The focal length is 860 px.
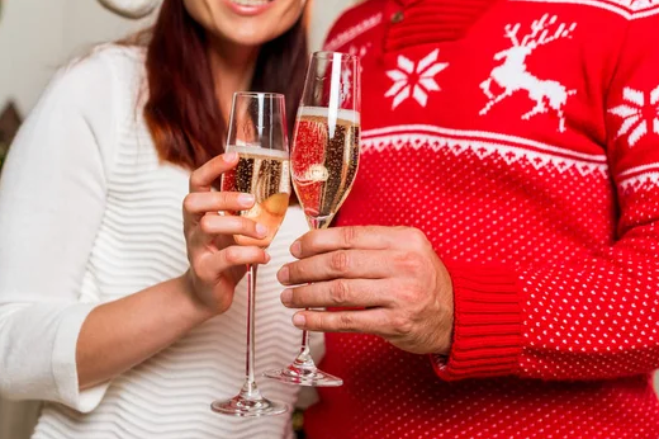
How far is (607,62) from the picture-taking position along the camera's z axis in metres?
1.36

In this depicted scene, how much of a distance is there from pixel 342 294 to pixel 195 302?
376 mm

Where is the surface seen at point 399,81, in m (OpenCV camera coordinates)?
(0.13, -0.25, 1.59)

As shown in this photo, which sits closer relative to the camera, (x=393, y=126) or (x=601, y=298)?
(x=601, y=298)

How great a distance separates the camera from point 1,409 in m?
3.20

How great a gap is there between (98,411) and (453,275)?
742 mm

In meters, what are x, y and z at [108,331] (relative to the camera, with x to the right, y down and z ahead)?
(-0.36, 0.18, 1.41)

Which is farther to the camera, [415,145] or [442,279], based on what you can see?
[415,145]

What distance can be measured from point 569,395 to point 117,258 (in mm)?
823

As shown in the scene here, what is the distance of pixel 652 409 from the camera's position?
4.68 ft

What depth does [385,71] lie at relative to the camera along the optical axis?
5.36 feet

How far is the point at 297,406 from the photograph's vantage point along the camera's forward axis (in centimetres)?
173

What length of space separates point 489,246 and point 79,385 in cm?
73

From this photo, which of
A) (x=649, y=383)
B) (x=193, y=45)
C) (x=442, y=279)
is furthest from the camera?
(x=193, y=45)

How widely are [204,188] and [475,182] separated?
48 centimetres

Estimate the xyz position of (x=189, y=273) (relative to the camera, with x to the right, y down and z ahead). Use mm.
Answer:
(-214, 82, 1322)

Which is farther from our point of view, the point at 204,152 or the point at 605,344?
the point at 204,152

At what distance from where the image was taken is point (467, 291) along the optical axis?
116cm

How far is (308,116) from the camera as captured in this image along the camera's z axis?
3.79 feet

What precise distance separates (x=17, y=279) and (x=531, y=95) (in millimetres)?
918

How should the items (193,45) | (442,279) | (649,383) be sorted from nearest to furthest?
(442,279)
(649,383)
(193,45)

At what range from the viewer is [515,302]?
1.19 m

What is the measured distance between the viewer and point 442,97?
1503mm
